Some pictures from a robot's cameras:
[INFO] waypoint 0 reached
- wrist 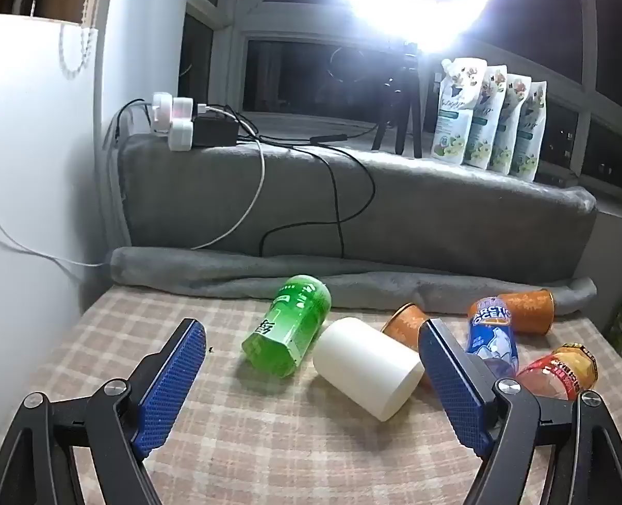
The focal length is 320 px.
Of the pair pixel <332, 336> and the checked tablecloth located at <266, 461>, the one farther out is pixel <332, 336>.
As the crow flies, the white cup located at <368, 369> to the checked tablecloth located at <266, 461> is 11.9 centimetres.
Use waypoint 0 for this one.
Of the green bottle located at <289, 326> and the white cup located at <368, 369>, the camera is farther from the green bottle.
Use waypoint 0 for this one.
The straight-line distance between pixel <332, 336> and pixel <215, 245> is 24.3 centimetres.
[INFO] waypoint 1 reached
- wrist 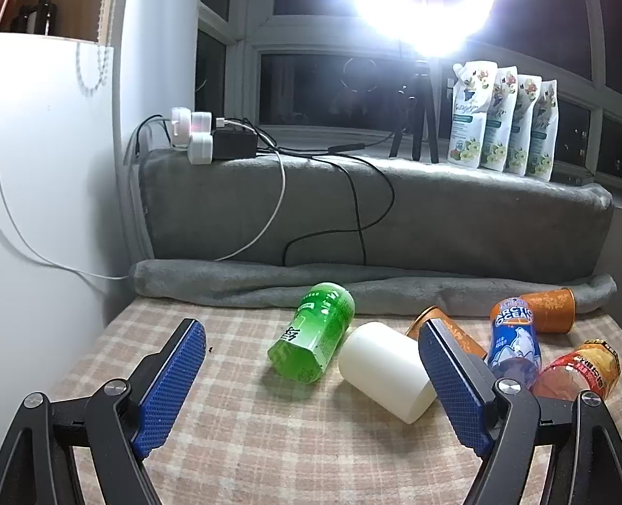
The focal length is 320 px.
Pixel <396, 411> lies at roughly 25.4 centimetres from the camera.
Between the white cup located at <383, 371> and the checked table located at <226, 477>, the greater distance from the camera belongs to the white cup.
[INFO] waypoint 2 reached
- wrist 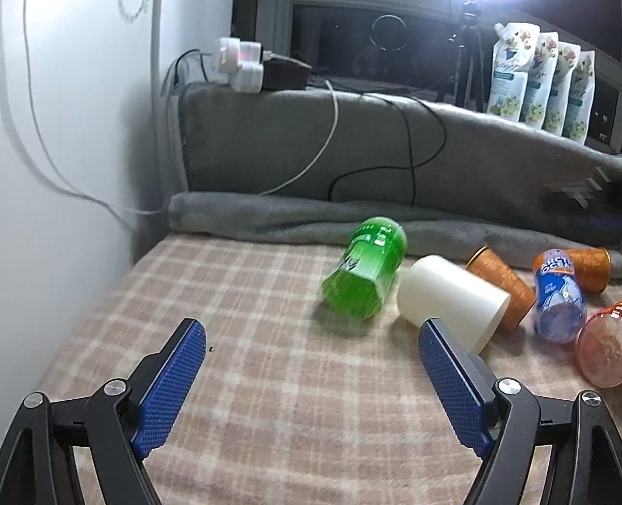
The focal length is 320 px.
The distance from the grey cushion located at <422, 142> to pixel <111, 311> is 42.3 centimetres.
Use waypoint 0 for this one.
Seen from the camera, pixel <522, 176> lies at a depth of 55.9 centimetres.
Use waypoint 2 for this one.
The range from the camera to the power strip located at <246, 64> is 34.5 centimetres.
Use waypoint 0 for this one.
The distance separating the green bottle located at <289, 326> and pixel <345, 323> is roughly 5.6 centimetres.
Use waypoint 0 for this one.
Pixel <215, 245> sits 45.2 centimetres from the camera.
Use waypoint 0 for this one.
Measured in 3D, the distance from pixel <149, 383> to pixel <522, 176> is 72.2 centimetres.
